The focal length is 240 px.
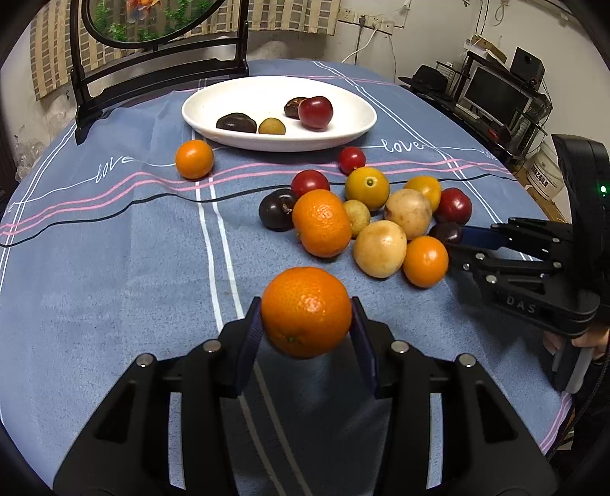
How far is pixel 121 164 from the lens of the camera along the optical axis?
0.182 meters

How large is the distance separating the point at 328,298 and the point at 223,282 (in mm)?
76

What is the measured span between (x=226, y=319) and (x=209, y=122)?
0.810 feet

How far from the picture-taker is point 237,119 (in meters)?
0.213

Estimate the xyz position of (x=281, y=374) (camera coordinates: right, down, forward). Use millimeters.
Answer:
(-12, 72, 112)

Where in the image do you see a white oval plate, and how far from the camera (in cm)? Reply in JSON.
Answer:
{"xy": [244, 95], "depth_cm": 31.2}

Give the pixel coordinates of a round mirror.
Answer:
[152,73]

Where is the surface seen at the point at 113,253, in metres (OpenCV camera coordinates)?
(-0.150, 0.009, 0.138)

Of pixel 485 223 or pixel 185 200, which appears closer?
pixel 185 200

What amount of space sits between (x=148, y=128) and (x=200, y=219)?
220 millimetres

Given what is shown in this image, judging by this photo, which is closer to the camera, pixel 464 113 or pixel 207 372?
pixel 207 372

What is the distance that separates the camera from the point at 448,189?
0.613 ft

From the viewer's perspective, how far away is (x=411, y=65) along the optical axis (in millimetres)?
1003

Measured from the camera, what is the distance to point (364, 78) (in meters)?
0.454

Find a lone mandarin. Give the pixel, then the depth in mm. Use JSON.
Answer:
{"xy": [193, 159], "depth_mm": 181}

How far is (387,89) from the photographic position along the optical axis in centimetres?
42.8

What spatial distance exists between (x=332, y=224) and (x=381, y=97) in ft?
1.307

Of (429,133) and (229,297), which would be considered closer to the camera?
(229,297)

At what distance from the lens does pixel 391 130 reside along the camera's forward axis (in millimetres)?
306

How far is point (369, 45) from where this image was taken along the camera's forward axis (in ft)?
2.873

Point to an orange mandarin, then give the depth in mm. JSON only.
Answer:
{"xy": [306, 311], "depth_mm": 94}
